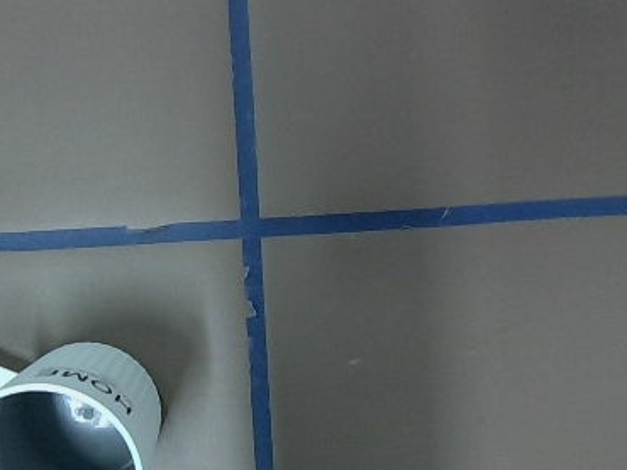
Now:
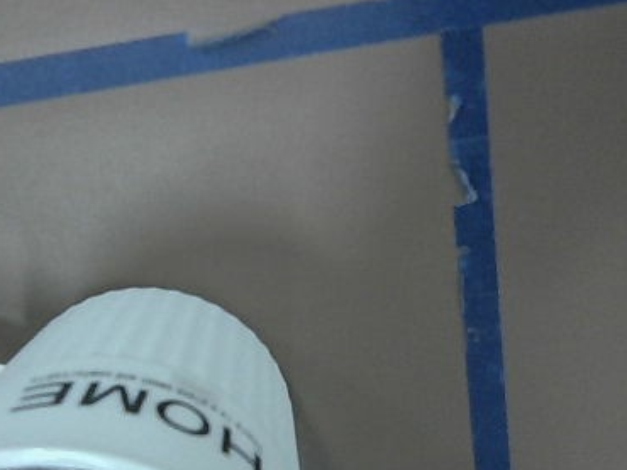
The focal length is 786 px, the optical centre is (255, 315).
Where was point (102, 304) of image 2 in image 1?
[73, 347]
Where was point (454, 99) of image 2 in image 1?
[247, 268]
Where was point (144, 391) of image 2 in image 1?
[87, 376]
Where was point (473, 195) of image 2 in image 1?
[255, 313]
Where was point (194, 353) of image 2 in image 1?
[112, 369]
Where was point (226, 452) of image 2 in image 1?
[116, 400]
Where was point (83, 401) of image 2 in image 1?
[63, 375]
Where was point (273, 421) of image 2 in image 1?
[144, 403]
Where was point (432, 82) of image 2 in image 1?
[238, 259]
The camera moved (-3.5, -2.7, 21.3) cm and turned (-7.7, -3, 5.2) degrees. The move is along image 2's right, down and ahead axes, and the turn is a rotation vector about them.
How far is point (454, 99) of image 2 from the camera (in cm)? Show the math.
In image 1: (247, 268)
Lens distortion: small
With the camera's turn undone = (247, 268) rotated by (7.7, 3, -5.2) degrees = (279, 160)
Shift in x = 279 - 454 = -175 px
Pixels from centre = 279 - 255 = 24 px
Depth = (focal length * move right - pixels from centre * move ahead) / shift = (786 * (-3.5) - 24 * 21.3) / (-175) = (-2751 - 511.2) / (-175) = -3262.2 / (-175) = 18.6 cm
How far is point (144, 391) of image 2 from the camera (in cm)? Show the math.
In image 1: (87, 376)
Lens distortion: small
With the camera's turn undone = (87, 376) rotated by (7.7, 3, -5.2) degrees = (131, 283)
Shift in y = 283 - 391 = -108 px
Pixels from centre = 283 - 315 = -32 px
Depth = (focal length * move down - pixels from centre * move ahead) / shift = (786 * (-2.7) - (-32) * 21.3) / (-108) = (-2122.2 - (-681.6)) / (-108) = -1440.6 / (-108) = 13.3 cm
